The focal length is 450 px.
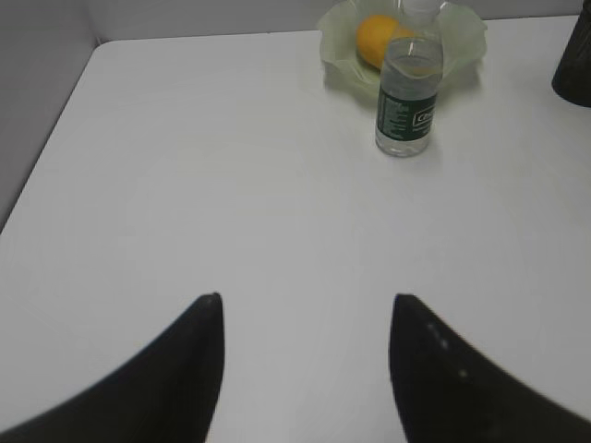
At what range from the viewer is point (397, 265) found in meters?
0.407

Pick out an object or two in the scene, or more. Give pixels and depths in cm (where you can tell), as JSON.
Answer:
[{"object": "mango", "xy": [383, 38]}, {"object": "plate", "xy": [342, 59], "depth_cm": 59.6}, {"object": "water bottle", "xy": [406, 96]}]

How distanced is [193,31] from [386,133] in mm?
376

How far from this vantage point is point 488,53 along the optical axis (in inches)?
24.66

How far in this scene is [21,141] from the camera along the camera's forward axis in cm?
50.4

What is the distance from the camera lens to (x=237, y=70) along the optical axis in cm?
63.3

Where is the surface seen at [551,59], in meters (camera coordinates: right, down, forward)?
(0.340, -0.195, 0.609)

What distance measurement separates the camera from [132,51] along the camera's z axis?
2.235ft

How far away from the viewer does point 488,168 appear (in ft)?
1.578

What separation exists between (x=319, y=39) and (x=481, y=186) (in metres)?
0.348

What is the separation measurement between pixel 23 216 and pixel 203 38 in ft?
1.238

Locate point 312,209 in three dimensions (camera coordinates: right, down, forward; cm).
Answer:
(1.7, 0.3, 45.7)

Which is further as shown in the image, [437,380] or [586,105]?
[586,105]

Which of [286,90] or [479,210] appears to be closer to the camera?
[479,210]

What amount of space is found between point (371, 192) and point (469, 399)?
1.317ft

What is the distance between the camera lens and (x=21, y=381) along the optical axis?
355 mm

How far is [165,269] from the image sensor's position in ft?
1.371

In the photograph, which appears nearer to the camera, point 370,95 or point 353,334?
point 353,334
